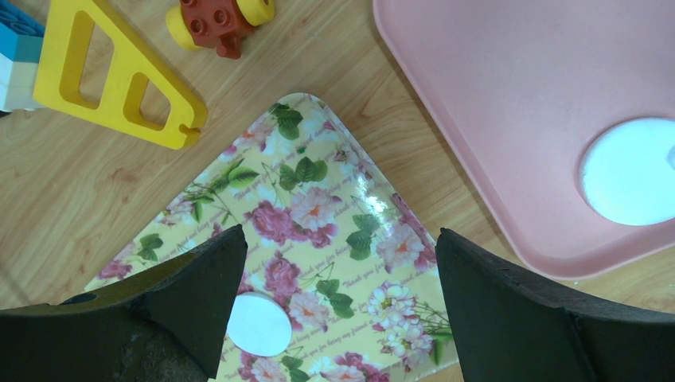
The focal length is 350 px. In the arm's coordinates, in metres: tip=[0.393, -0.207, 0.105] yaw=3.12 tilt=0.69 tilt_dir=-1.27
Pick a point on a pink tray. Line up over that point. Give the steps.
Pink tray: at (532, 72)
Spot straight below the gripper: (373, 190)
Offset right in the image ≈ 0.088 m
Offset up in the image ≈ 0.075 m
Image right, in the arm's axes = (cos(yaw), sin(yaw)) = (cos(3.12), sin(3.12)) = (-1.000, 0.022)
Image up, in the arm's axes = (-sin(yaw), cos(yaw)) = (-0.022, -1.000)
Move = offset right · image right + offset up · image up = 0.088 · (-1.000, 0.022) + 0.075 · (-0.022, -1.000) = (-0.090, -0.073) m
Goal = tip + move = (0.393, -0.207) + (-0.090, -0.073) = (0.303, -0.280) m
Length of the move = √((-0.090)² + (-0.073)²) = 0.116 m
Already lined up (within 0.02 m)? 0.116 ≥ 0.02, so no
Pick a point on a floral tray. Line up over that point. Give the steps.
Floral tray: at (341, 260)
Spot straight below the gripper: (373, 190)
Offset right in the image ≈ -0.021 m
Offset up in the image ≈ -0.053 m
Image right, in the arm's axes = (cos(yaw), sin(yaw)) = (cos(3.12), sin(3.12)) = (-1.000, 0.022)
Image up, in the arm's axes = (-sin(yaw), cos(yaw)) = (-0.022, -1.000)
Move = offset right · image right + offset up · image up = -0.021 · (-1.000, 0.022) + (-0.053) · (-0.022, -1.000) = (0.022, 0.053) m
Goal = tip + move = (0.393, -0.207) + (0.022, 0.053) = (0.415, -0.154) m
Length of the move = √(0.022² + 0.053²) = 0.057 m
Already lined up (within 0.02 m)? 0.057 ≥ 0.02, so no
